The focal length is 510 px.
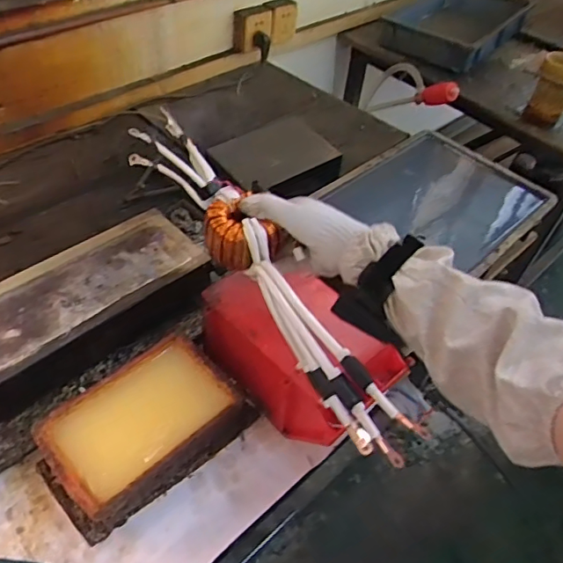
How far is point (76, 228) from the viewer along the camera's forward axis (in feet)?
2.808

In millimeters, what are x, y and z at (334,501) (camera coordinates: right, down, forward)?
(147, 611, 1419)

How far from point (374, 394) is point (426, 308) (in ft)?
0.289

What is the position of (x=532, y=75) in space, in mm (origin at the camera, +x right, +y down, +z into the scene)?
(635, -522, 1293)

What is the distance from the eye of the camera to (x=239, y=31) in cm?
125.6

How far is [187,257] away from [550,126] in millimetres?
1030

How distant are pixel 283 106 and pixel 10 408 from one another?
892 mm

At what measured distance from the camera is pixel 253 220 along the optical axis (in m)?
0.532

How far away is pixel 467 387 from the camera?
444 mm

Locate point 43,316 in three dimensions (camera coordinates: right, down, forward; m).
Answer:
(-0.296, 0.043, 0.636)

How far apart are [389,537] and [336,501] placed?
17.5 cm

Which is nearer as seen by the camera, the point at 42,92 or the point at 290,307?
the point at 290,307

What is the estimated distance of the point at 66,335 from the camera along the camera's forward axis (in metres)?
0.615

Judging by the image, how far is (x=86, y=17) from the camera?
990 millimetres

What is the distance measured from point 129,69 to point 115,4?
0.443 ft

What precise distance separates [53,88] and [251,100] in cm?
44.8

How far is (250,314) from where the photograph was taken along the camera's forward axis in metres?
0.624

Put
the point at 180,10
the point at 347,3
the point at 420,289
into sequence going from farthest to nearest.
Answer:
the point at 347,3 > the point at 180,10 > the point at 420,289

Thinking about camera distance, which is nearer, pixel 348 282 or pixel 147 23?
pixel 348 282

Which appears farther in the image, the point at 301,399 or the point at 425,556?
the point at 425,556

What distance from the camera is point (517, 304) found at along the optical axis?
40.9 centimetres

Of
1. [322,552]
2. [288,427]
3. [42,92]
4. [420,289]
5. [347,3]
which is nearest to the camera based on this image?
[420,289]

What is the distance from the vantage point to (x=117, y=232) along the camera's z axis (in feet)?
2.432
